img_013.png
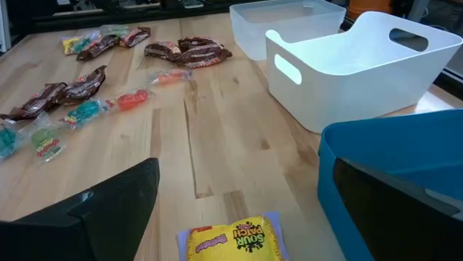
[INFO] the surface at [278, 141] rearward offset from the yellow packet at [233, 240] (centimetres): 8
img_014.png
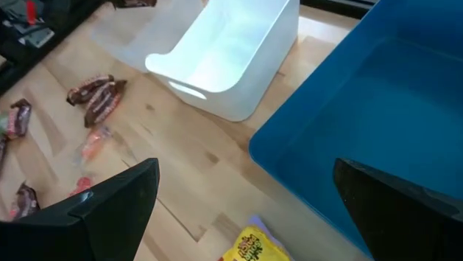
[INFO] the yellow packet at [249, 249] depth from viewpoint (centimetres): 23
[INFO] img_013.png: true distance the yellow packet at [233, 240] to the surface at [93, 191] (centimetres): 13
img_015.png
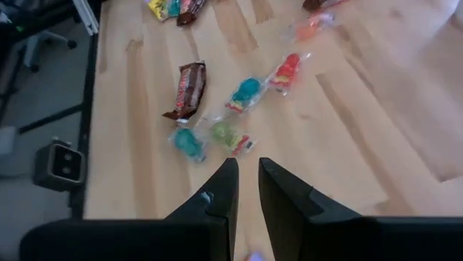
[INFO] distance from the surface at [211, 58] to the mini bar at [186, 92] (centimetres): 8
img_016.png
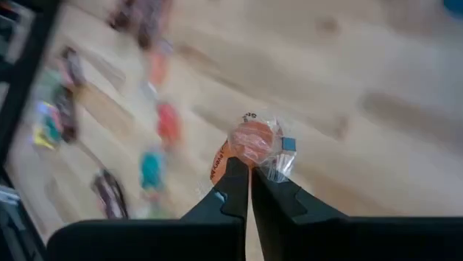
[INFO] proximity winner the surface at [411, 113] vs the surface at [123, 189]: surface at [411, 113]
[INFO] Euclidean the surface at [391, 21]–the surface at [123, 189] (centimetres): 34
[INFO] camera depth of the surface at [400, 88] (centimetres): 17
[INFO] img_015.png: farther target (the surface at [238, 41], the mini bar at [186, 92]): surface at [238, 41]
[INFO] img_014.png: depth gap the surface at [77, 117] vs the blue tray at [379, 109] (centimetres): 13
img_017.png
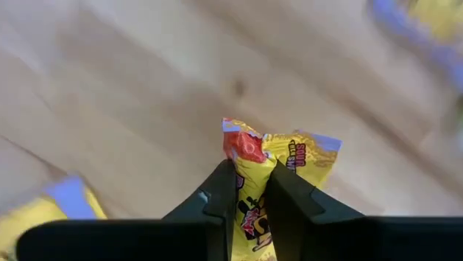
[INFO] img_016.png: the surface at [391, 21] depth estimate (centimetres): 18
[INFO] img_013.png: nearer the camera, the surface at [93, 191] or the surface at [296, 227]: surface at [93, 191]
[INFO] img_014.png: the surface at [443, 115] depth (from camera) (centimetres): 24
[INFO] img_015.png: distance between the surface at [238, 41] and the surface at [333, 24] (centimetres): 13
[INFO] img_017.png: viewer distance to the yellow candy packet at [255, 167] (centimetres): 9
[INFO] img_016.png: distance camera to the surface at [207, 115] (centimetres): 26
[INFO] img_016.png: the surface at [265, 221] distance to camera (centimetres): 8
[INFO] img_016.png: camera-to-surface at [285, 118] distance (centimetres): 22
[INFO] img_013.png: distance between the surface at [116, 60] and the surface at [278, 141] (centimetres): 31
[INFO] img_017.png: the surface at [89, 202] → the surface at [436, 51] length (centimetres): 22
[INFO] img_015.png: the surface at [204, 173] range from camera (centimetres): 27
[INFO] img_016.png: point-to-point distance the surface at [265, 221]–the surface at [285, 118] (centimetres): 15
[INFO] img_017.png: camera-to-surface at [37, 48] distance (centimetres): 13
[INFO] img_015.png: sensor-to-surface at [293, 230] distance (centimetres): 7
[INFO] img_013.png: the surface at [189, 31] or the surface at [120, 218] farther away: surface at [189, 31]
